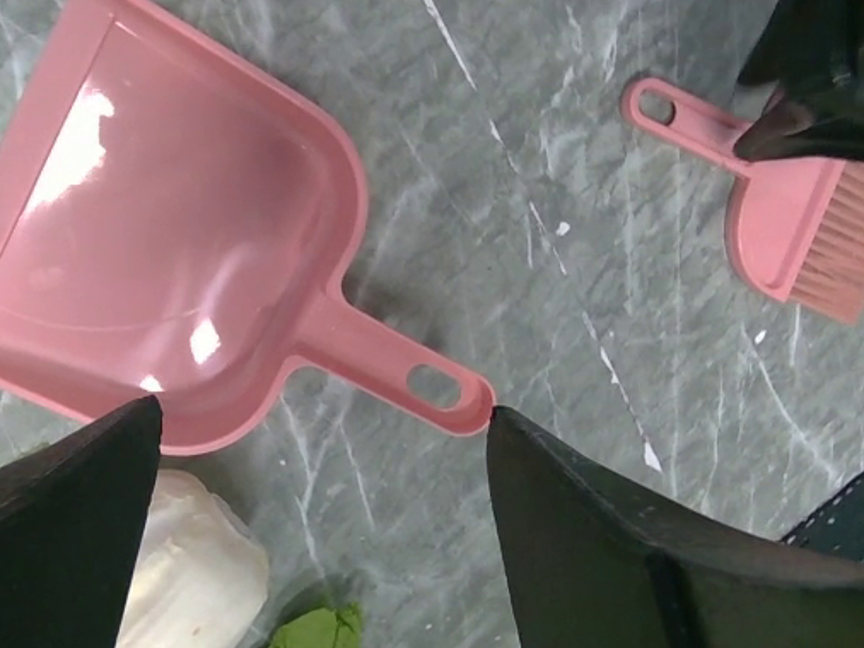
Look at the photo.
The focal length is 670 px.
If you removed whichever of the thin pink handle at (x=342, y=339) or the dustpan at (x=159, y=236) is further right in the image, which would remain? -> The dustpan.
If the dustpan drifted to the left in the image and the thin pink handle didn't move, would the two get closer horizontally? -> No.
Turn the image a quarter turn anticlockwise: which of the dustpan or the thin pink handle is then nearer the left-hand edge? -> The dustpan.
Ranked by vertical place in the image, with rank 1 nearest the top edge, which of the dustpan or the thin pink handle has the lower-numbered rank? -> The dustpan.
